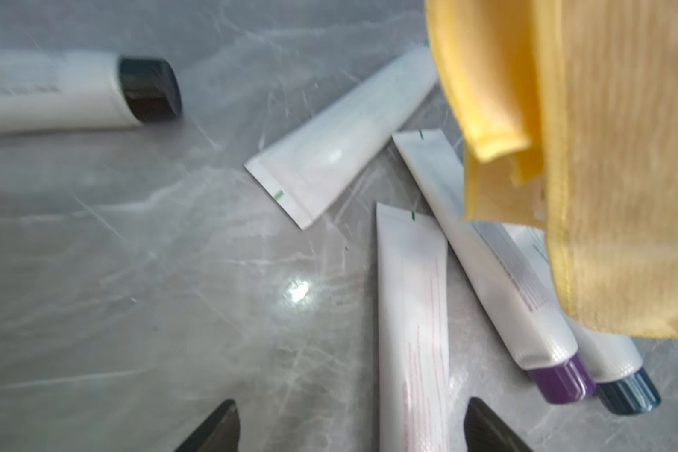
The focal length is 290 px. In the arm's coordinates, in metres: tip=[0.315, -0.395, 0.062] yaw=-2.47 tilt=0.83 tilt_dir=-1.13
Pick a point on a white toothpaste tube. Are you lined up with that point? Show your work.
White toothpaste tube: at (412, 248)
Where the gripper would land if it went straight down: (328, 394)
Gap right in the image ≈ 0.046 m
Gap up in the image ≈ 0.073 m
Image right, in the arm's axes = (cos(yaw), sin(yaw)) = (cos(-2.47), sin(-2.47)) = (-0.783, -0.622)
Image up, in the arm's axes = (-sin(yaw), cos(yaw)) = (0.622, -0.783)
Move = gap right · image right + gap up · image up = 0.046 · (-0.783, -0.622) + 0.073 · (0.622, -0.783) = (0.009, -0.086) m
Goal = tip + move = (0.315, -0.395) + (0.009, -0.086) = (0.324, -0.481) m
Length of the move = √(0.009² + (-0.086)²) = 0.086 m
Lined up (within 0.02 m)? 0.086 ≥ 0.02, so no
